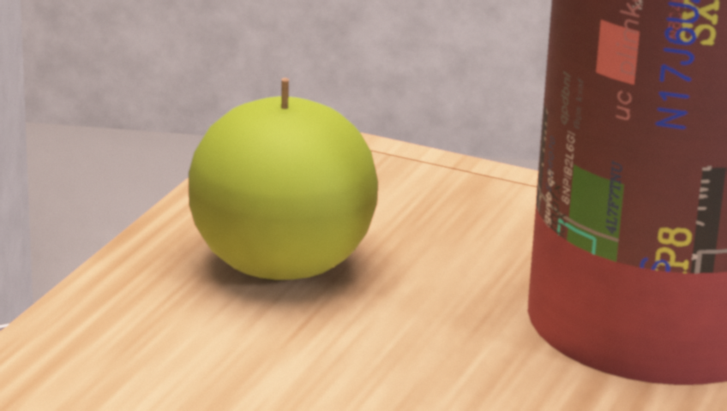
Could you figure out which of the point at (215, 288) and the point at (710, 2) is farther away? Answer in a sentence.
Answer: In terms of distance to the camera, between the point at (215, 288) and the point at (710, 2) the larger belongs to the point at (215, 288).
Checking: how far is the point at (357, 223) from the point at (505, 401)? Answer in a sentence.
Answer: Between the point at (357, 223) and the point at (505, 401), the distance is 8.4 centimeters.
depth of the point at (652, 330)
Answer in a sentence.
Answer: The range from the camera to the point at (652, 330) is 65.4 centimeters.
